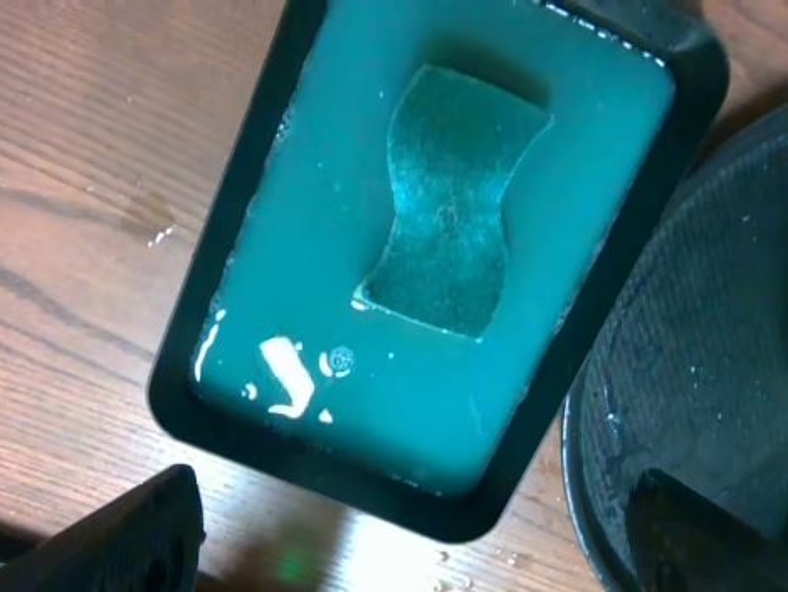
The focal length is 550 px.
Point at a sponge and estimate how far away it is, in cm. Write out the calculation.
Position in the image: (454, 202)
Endpoints: (415, 319), (482, 81)
Apparent size = sqrt((482 - 415)^2 + (319 - 81)^2) = 247 px
Real size: about 11.3 cm
Depth = focal length * real size / apparent size = 550 * 11.3 / 247 = 25.2 cm
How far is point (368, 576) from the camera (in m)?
0.334
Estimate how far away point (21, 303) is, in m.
0.291
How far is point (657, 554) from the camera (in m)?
0.085
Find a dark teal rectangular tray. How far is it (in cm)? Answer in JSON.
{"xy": [262, 271], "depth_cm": 28.4}
